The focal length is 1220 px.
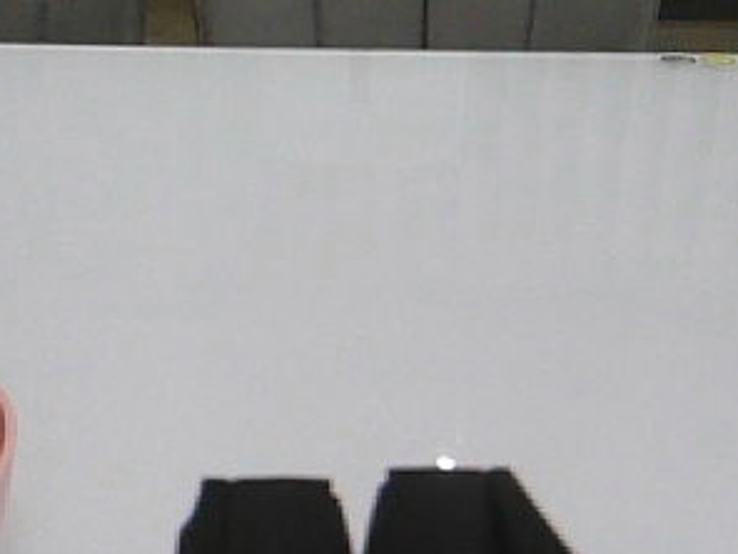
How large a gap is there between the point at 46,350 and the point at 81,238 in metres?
0.11

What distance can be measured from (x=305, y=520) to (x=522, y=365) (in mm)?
407

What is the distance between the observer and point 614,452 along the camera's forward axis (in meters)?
0.46

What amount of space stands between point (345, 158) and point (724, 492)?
343 mm

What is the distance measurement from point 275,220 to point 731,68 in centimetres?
39.9

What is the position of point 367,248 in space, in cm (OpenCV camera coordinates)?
(-0.1, -1.4, 60.6)

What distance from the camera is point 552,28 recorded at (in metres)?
1.25

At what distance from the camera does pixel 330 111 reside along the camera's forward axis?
0.79 meters

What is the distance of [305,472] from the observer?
436 mm

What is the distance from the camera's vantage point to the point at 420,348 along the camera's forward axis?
52.0cm

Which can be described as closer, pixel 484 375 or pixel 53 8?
pixel 484 375

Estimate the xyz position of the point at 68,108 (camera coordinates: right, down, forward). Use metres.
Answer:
(-0.195, -0.109, 0.787)

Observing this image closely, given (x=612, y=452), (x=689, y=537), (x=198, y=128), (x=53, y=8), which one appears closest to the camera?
(x=689, y=537)

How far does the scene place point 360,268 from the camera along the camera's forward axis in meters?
0.59

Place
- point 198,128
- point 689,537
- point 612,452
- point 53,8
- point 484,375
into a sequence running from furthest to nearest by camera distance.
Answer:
1. point 53,8
2. point 198,128
3. point 484,375
4. point 612,452
5. point 689,537

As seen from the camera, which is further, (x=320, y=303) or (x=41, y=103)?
(x=41, y=103)

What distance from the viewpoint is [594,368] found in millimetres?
508

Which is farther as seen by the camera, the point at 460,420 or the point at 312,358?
the point at 312,358

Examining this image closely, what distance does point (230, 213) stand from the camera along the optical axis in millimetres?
644

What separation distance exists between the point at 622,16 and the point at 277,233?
2.237 feet

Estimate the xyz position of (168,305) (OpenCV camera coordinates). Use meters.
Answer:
(-0.090, 0.013, 0.551)

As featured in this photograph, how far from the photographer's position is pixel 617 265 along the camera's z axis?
1.945ft

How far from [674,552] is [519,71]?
0.51 metres
